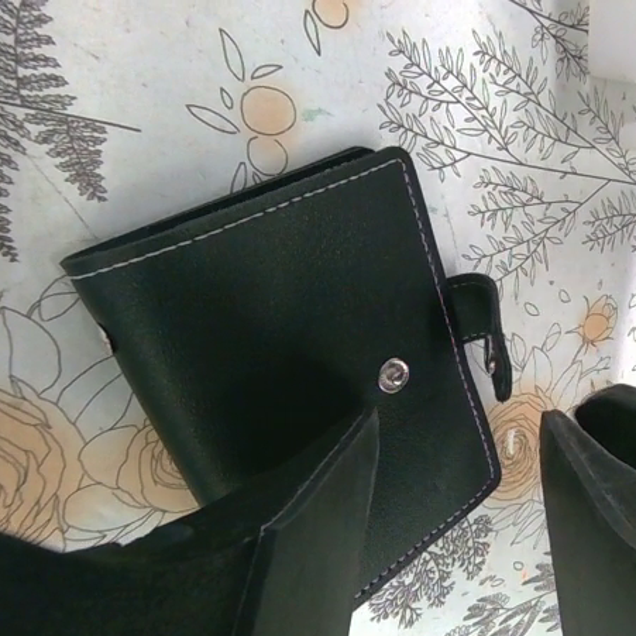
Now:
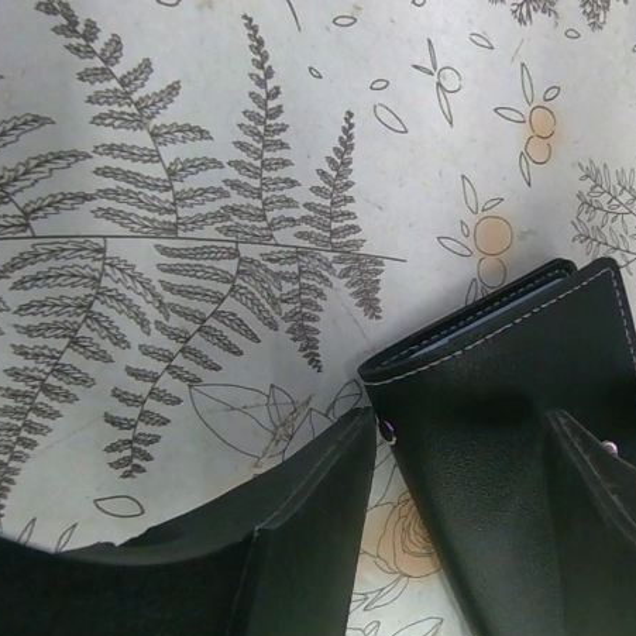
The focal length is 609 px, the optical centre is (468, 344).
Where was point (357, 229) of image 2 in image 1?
[61, 81]
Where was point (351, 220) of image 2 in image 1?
[51, 68]
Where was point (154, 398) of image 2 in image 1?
out of view
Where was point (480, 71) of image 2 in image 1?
out of view
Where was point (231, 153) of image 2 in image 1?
out of view
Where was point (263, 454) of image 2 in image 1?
out of view
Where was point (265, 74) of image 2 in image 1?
out of view
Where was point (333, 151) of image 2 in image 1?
out of view
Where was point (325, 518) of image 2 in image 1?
on the gripper
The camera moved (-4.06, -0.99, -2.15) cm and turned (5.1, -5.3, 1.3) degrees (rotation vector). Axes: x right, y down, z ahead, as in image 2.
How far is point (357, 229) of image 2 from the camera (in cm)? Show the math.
Same point in image 1: (61, 81)
Lens distortion: too large to triangulate
Depth ≈ 14.6 cm
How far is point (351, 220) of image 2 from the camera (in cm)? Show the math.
Same point in image 1: (51, 68)
Lens distortion: small
Without the rotation = (51, 68) rotated by (-5.1, 5.3, -1.3) degrees = (136, 152)
Parallax in x = 136 − 351 = -215 px
Pixels from centre = 136 − 468 = -332 px
Depth = (focal length × move right − pixels from centre × move ahead) / parallax = (609 × (-4.06) − (-332) × (-2.15)) / (-215) = (-2472.54 − 713.8) / (-215) = -3186.34 / (-215) = 14.8 cm
